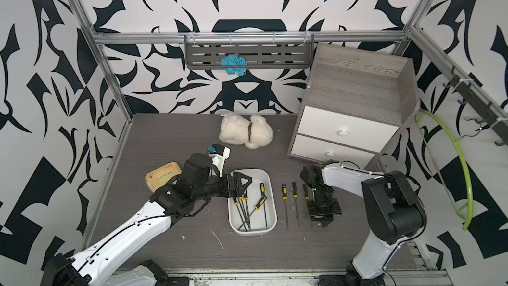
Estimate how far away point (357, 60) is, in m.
0.913
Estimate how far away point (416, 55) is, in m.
0.883
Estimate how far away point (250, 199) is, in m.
0.943
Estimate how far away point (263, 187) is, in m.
0.964
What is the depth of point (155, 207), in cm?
52.9
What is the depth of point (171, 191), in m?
0.569
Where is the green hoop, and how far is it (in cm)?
(468, 224), 65.4 cm
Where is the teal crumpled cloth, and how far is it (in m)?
(233, 63), 0.925 m
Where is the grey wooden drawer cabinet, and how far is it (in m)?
(355, 104), 0.823 m
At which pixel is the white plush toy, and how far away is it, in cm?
(255, 132), 105.0 cm
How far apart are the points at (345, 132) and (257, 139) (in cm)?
35.3
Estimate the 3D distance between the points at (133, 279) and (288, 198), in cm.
58.5
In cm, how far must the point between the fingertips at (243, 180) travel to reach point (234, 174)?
9.0
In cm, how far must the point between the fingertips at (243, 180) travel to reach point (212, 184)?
14.0
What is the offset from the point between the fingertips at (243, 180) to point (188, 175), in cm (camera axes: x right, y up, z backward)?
-13.4, 4.0, 18.0
